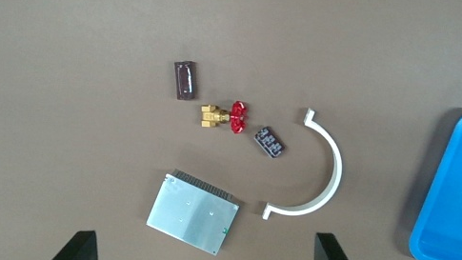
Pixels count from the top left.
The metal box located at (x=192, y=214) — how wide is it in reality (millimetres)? Roughly 131mm.
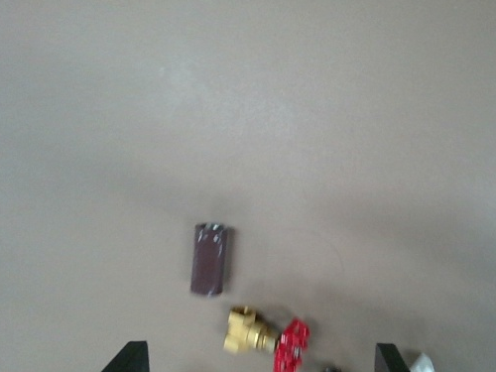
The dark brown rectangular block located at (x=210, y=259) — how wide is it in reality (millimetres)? Roughly 28mm.
